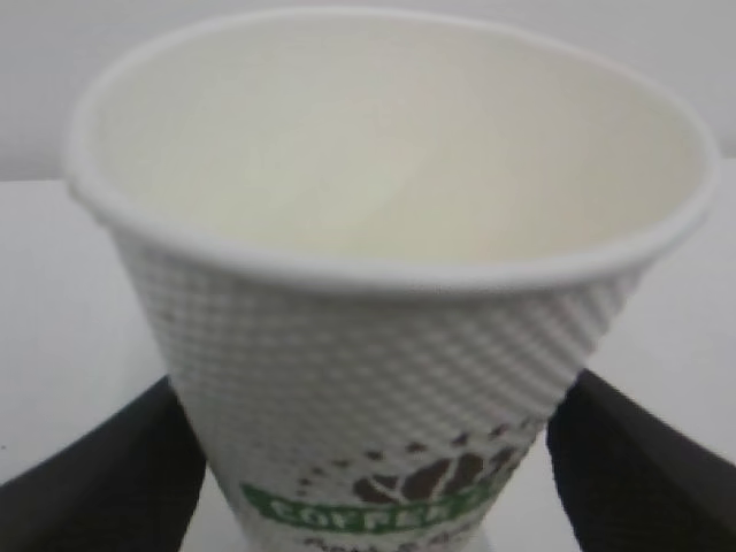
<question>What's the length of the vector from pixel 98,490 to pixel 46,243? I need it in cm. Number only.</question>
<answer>19.4</answer>
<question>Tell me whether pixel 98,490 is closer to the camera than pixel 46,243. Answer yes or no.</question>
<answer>yes</answer>
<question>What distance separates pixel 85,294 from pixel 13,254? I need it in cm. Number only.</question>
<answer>4.1</answer>
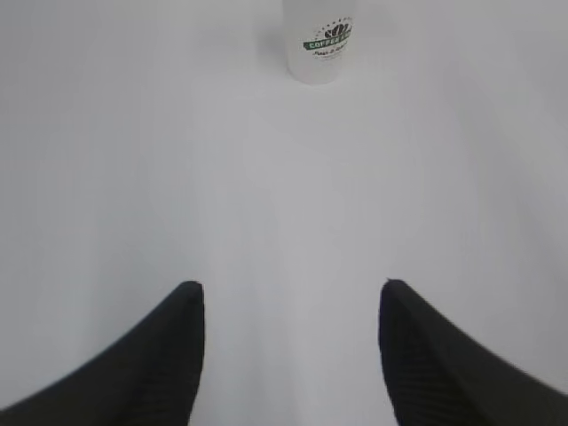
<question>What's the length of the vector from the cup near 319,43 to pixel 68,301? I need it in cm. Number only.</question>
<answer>32.2</answer>
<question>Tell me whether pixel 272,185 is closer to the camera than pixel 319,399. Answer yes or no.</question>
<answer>no</answer>
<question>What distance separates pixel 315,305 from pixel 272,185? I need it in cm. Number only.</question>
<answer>12.2</answer>
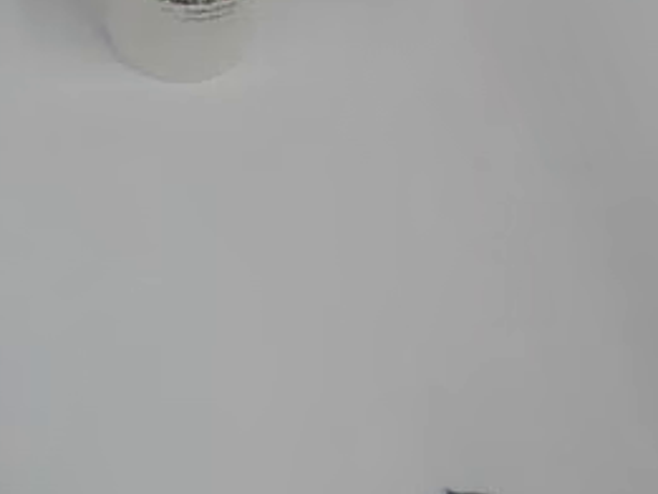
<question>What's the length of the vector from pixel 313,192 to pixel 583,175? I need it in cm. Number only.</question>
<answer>10.9</answer>
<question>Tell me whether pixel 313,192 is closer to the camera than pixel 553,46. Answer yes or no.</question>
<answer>yes</answer>
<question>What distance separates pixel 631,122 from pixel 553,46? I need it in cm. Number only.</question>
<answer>5.0</answer>
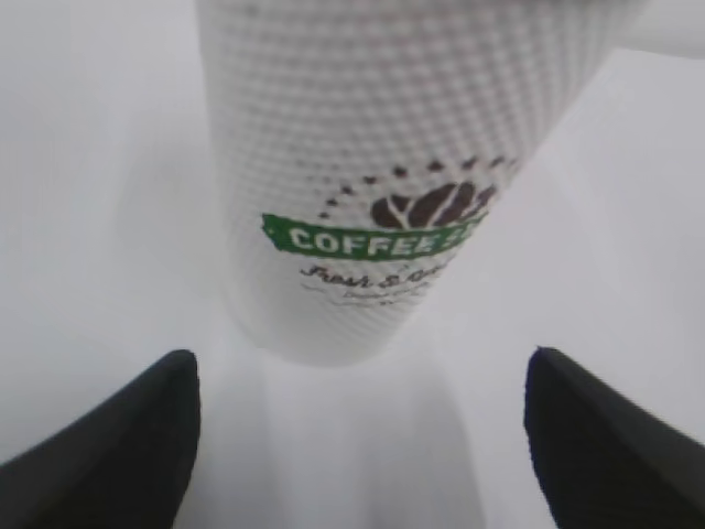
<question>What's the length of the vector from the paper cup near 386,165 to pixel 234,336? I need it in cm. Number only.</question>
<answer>8.7</answer>
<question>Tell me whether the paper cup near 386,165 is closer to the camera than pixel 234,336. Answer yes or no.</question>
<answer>yes</answer>
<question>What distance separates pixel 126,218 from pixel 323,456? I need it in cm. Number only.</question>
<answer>10.0</answer>
